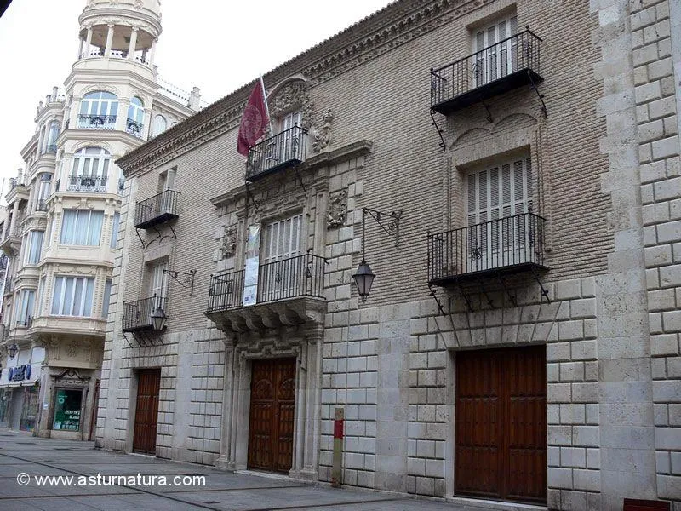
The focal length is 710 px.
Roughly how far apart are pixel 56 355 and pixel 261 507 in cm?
2585

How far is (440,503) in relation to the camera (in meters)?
12.7

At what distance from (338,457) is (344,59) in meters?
9.60

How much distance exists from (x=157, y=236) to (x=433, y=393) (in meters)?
13.3

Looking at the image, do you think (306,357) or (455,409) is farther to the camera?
(306,357)

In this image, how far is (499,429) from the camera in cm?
1272

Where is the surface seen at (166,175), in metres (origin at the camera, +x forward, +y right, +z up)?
(24.50, -6.03, 2.79)

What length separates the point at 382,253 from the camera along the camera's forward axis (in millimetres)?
15383

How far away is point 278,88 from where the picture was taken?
1970 cm

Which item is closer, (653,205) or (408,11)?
(653,205)

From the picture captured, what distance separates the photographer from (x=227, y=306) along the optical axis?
18.9m

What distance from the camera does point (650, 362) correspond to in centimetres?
1060

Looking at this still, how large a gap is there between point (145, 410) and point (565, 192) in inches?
625

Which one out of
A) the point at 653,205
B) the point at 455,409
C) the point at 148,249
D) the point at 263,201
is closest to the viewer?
the point at 653,205

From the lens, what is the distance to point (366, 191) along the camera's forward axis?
1625cm

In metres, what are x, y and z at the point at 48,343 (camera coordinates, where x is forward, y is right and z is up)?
(34.09, -14.06, -4.25)

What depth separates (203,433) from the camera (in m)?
19.4

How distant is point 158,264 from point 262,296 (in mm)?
7307

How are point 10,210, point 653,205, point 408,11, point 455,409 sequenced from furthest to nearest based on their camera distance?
point 10,210
point 408,11
point 455,409
point 653,205

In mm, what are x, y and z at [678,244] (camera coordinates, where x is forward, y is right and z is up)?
(10664, 5105, 173)

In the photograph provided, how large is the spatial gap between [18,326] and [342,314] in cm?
2771

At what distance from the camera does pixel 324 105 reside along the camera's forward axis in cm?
1816

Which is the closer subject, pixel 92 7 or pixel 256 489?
pixel 256 489
